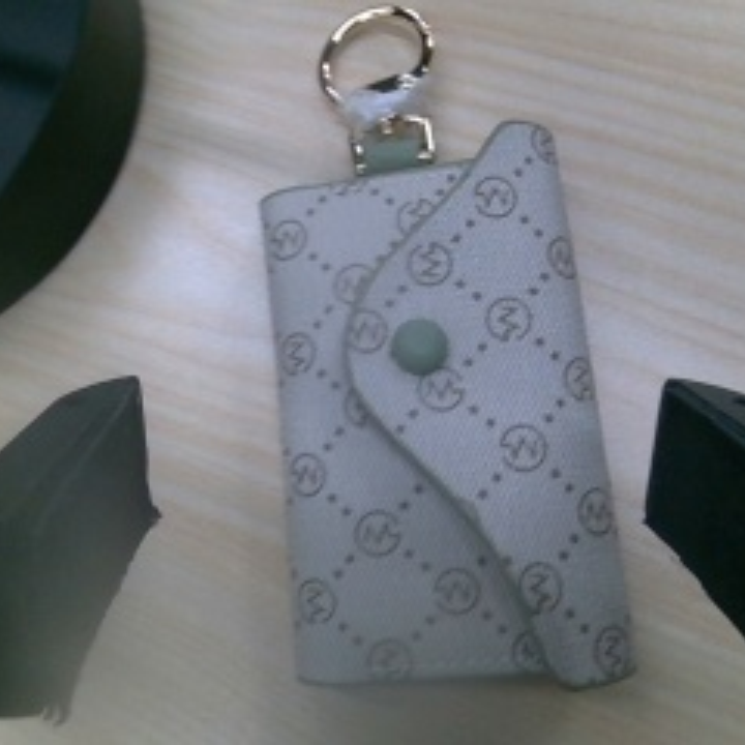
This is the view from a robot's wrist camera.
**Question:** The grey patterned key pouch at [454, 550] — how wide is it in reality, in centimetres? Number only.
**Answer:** 6.0

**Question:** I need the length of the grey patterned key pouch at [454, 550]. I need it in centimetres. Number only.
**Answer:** 10.0

